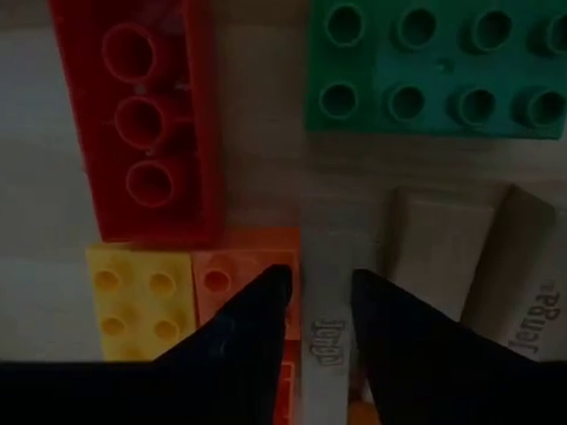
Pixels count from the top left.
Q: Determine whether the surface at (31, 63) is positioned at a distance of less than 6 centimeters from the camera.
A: No.
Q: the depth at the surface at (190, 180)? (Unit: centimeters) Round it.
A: About 10 centimeters.
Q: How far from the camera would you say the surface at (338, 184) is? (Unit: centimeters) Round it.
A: About 12 centimeters.
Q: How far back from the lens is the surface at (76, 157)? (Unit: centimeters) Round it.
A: About 11 centimeters.
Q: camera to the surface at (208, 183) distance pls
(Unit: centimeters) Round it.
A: About 9 centimeters.
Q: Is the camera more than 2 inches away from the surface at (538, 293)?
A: Yes.
